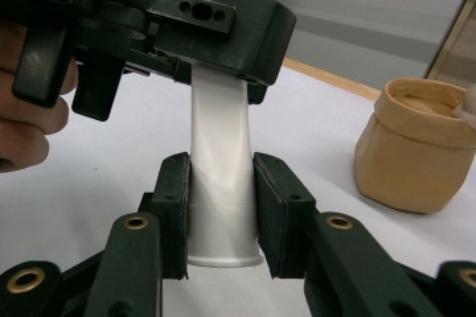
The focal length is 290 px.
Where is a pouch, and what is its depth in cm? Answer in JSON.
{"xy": [415, 148], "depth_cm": 19.2}
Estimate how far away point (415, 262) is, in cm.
18.3
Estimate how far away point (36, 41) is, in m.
0.098
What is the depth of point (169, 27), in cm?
7.0
